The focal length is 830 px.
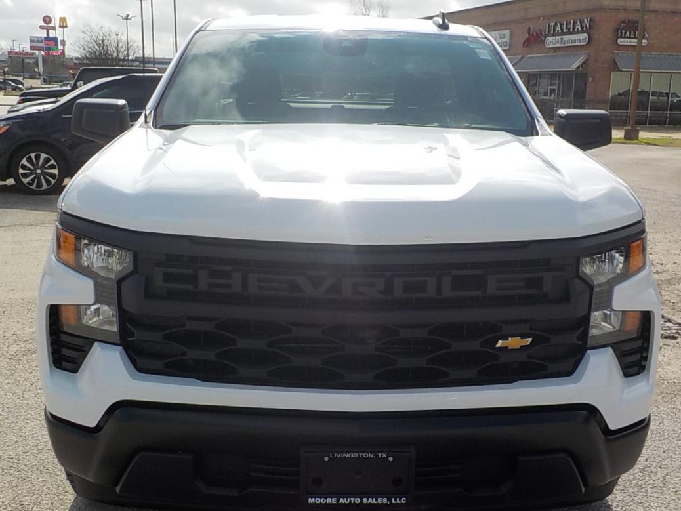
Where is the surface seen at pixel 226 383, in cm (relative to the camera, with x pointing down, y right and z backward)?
(36, -32, -235)

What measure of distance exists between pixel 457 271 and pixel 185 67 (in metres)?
2.18

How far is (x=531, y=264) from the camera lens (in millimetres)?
2347

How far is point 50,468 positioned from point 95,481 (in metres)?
1.08

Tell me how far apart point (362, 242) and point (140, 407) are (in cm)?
78

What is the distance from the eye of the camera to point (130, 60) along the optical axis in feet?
240

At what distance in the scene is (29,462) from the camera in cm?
348

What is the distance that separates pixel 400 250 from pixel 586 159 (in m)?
1.09

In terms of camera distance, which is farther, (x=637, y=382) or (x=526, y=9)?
(x=526, y=9)

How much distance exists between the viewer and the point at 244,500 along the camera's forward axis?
93.9 inches

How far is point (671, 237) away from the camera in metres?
8.72

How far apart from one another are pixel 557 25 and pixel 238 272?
44.6 m

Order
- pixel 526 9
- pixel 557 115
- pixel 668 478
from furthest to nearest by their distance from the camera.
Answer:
pixel 526 9, pixel 557 115, pixel 668 478

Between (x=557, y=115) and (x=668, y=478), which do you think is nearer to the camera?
(x=668, y=478)

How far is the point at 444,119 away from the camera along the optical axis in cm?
374

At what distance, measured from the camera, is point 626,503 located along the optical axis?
3170 mm

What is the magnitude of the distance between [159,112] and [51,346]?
1.48 metres

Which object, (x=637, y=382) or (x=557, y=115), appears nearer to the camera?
(x=637, y=382)

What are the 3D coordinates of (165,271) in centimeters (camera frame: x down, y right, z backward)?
(4, -49, -234)

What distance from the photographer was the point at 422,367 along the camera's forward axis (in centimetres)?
235

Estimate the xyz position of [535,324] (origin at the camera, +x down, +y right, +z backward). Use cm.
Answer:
(20, 56, -237)

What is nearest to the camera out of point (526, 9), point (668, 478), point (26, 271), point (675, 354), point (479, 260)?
point (479, 260)

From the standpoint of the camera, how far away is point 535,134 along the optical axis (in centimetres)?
358
